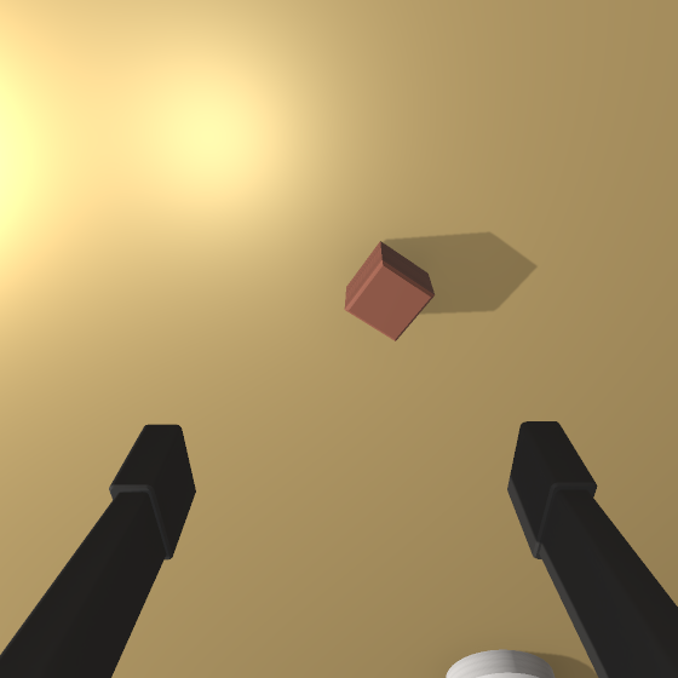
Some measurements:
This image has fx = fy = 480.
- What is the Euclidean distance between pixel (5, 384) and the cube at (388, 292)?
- Taking depth into account, pixel (5, 384) and the cube at (388, 292) are 23.0 centimeters apart.
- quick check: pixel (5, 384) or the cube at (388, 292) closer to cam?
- Looking at pixel (5, 384) and the cube at (388, 292), what sits nearer the lens is the cube at (388, 292).
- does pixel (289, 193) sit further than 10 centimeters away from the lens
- Yes
